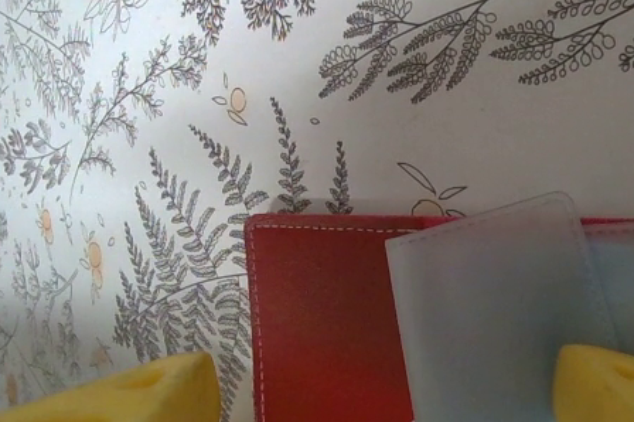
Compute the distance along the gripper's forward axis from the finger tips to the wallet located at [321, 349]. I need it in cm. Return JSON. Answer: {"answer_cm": 3}
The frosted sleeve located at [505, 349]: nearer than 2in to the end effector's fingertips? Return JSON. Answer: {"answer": true}
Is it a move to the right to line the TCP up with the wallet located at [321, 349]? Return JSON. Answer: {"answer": false}
